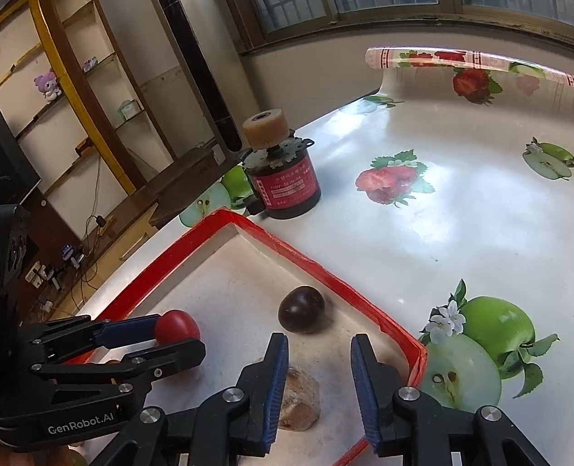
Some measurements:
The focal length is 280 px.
real distance the tomato seen at 176,326 to the plum seen at 301,309: 8.5 cm.
camera depth of the plum seen at 301,309: 14.8 cm.
direct distance point 314,334–point 445,107: 35.5 cm.
measured depth of the tomato seen at 176,326: 16.5 cm.
point 461,135 to point 129,329 dist: 37.8 cm.
depth order point 314,334 vs point 418,421 - farther: Point 314,334.
